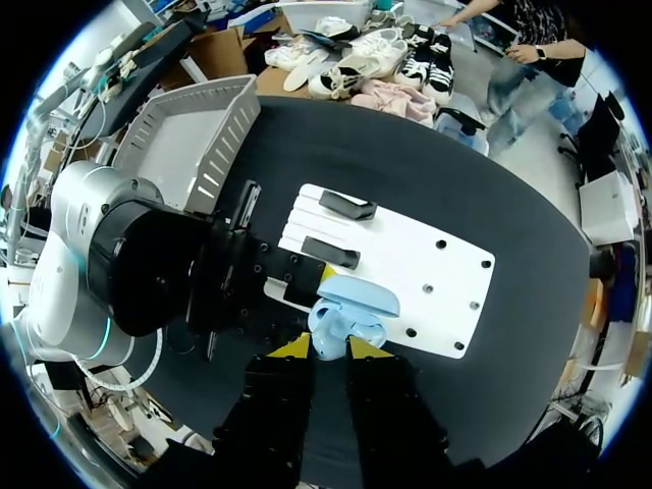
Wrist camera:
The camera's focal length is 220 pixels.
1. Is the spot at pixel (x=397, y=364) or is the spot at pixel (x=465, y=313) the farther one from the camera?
The spot at pixel (x=465, y=313)
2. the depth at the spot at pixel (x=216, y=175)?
About 10.9 inches
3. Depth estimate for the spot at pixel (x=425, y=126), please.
About 11.2 inches
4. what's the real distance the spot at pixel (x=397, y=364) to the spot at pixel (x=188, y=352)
About 14.3 inches
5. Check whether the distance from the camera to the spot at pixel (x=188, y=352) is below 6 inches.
Nope
